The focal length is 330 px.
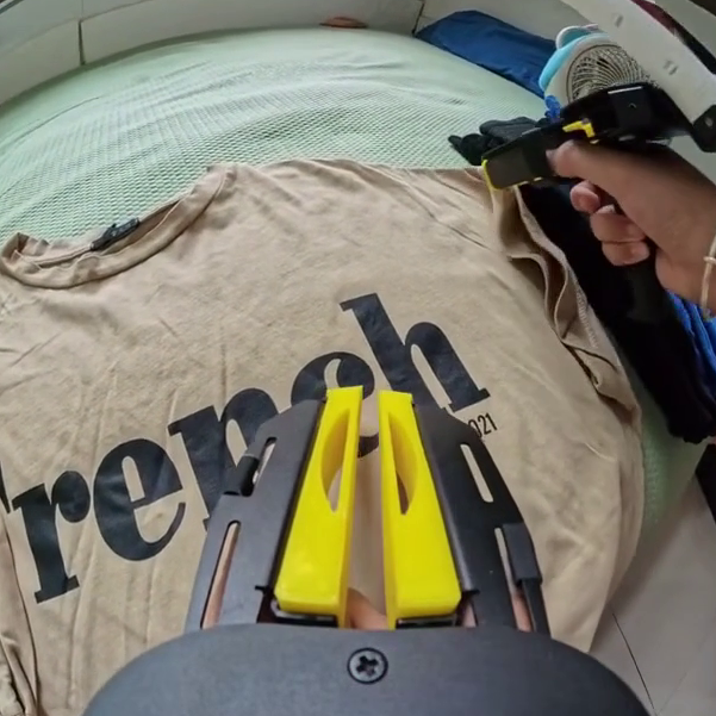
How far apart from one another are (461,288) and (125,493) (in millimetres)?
267

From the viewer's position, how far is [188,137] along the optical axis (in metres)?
0.33

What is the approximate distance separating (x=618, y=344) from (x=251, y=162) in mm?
402

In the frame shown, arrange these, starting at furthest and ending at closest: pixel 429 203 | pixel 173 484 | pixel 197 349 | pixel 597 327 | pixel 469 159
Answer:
pixel 469 159
pixel 429 203
pixel 597 327
pixel 197 349
pixel 173 484

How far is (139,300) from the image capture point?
213mm

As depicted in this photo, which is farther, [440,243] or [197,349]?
[440,243]

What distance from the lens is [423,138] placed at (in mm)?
383

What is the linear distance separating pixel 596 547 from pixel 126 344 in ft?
1.15

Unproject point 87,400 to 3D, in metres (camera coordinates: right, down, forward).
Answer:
(-0.174, 0.020, 0.174)

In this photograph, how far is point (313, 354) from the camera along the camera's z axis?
21.3 cm

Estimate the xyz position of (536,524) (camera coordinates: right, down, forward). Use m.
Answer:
(0.112, 0.101, 0.172)

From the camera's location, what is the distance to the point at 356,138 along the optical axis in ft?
1.21

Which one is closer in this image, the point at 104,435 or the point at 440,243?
the point at 104,435

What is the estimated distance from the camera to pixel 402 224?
0.28 meters

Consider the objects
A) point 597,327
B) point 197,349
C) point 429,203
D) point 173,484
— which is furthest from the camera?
point 429,203

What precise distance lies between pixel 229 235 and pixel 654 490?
1.361 ft

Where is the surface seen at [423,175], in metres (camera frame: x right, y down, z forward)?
(0.066, -0.194, 0.326)

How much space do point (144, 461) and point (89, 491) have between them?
4.2cm

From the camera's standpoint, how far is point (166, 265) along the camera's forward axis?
0.23m

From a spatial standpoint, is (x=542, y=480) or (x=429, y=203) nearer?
(x=542, y=480)

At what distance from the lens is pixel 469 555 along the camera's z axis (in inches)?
2.53

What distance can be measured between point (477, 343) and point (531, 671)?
0.696ft

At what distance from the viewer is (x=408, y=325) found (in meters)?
0.23
